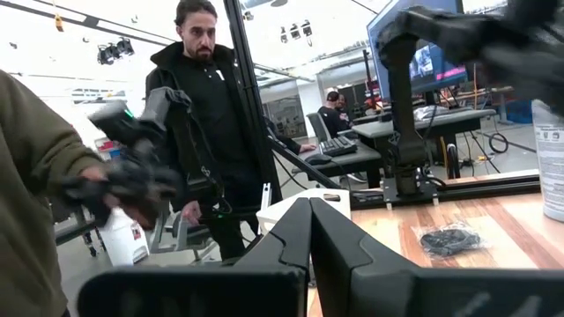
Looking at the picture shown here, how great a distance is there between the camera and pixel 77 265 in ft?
9.594

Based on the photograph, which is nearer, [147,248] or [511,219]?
[511,219]

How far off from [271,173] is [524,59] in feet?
1.991

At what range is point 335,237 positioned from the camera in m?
0.073

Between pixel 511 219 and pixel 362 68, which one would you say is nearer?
pixel 511 219

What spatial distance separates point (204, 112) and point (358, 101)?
149.82 inches

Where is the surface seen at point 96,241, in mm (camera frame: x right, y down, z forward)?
(-2100, 920, 3225)

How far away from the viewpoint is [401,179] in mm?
726

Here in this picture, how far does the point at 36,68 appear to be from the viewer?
3410mm

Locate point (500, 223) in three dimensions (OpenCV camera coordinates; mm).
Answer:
(409, 118, 534)

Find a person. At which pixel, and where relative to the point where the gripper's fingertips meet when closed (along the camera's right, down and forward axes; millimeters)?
(207,114), offset (-353, -226, 1205)

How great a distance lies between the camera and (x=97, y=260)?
9.694ft

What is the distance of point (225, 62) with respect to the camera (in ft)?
4.636

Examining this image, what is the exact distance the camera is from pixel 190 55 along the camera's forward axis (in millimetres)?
1318

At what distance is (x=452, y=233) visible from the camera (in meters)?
0.523

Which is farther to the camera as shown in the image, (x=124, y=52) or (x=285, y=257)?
(x=124, y=52)

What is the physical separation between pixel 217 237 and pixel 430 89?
972mm

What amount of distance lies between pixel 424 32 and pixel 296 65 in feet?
14.238
